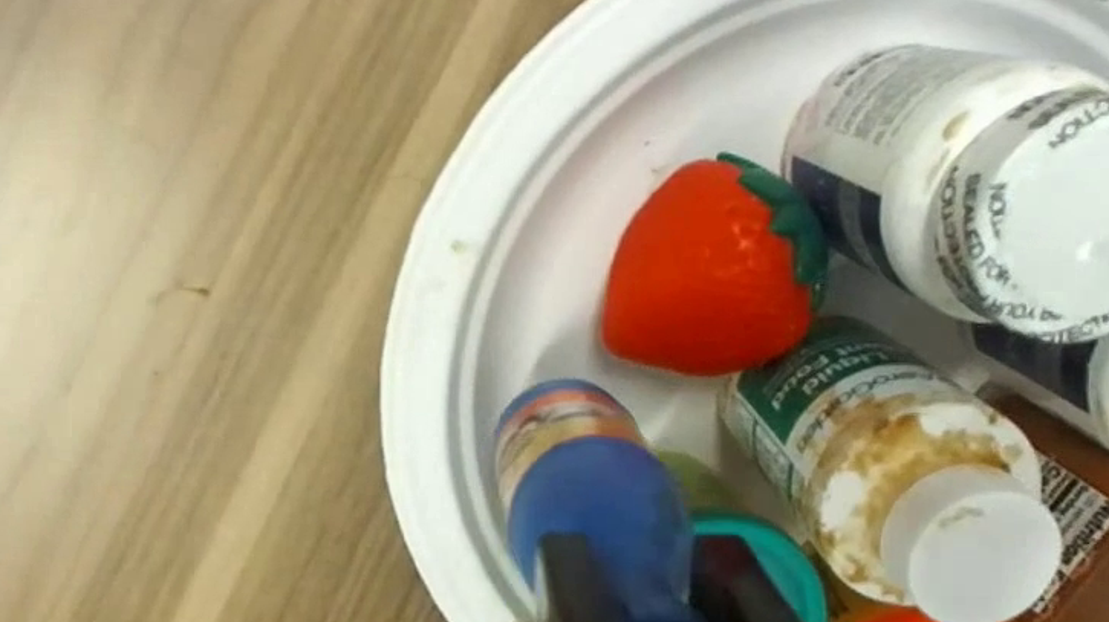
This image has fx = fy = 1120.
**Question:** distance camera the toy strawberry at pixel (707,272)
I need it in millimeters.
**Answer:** It's roughly 225mm from the lens.

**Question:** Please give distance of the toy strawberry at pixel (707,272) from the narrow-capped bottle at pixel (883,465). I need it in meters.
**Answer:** Looks like 0.052m.

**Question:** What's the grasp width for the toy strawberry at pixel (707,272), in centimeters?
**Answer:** It measures about 4.3cm.

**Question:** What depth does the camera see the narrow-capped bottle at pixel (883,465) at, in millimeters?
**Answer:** 203mm or so.

